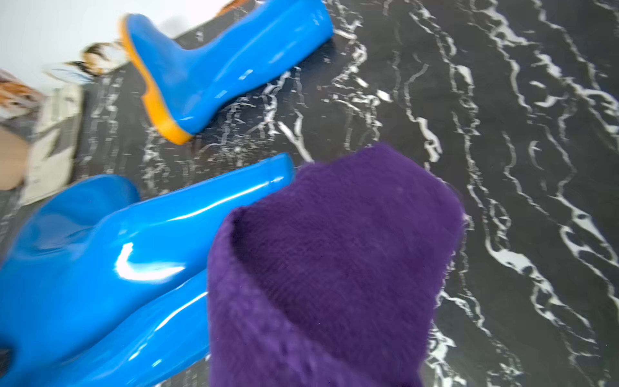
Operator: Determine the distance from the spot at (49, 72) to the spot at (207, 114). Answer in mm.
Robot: Approx. 504 millimetres.
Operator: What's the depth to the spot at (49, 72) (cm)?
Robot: Approx. 49.4 centimetres.
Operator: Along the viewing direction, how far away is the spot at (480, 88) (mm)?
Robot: Approx. 236 millimetres.
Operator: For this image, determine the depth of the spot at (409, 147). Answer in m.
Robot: Approx. 0.243 metres.
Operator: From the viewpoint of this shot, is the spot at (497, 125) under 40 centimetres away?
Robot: Yep.
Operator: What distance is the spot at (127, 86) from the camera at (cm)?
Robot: Approx. 44.4 centimetres.
